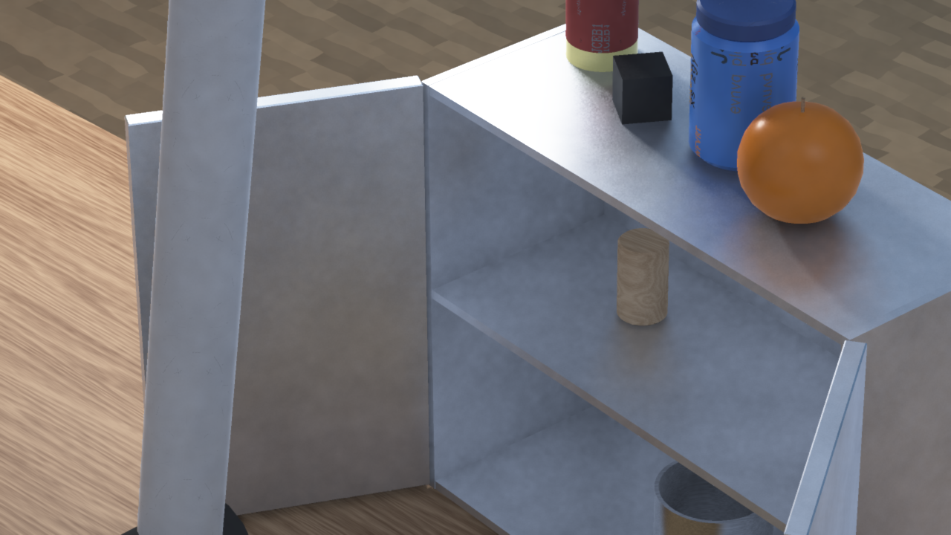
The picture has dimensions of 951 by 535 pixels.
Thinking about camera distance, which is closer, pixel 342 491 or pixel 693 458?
pixel 693 458

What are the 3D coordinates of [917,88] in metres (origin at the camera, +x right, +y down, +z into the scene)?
(0.588, -0.239, 4.880)

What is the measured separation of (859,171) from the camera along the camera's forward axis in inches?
93.16

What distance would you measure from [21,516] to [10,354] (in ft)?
0.719

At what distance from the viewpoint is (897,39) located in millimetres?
4994

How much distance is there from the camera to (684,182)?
2436mm

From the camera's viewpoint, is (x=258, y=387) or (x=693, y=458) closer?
(x=693, y=458)

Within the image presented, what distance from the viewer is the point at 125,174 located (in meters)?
3.131

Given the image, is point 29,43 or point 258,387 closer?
point 258,387

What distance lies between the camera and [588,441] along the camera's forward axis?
277.2cm

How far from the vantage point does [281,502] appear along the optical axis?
2.706m

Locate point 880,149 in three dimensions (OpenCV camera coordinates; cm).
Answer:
(52.4, -15.2, 474.3)

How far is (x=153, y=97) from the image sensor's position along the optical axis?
4.873 metres

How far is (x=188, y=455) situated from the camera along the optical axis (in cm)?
236.9

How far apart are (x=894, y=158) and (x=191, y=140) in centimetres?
261.2

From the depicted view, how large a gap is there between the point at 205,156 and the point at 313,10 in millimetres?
2878

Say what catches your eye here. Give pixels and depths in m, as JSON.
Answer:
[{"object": "cylinder", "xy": [642, 277], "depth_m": 2.575}, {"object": "block", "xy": [642, 88], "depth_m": 2.490}]

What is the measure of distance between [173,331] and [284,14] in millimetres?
2790
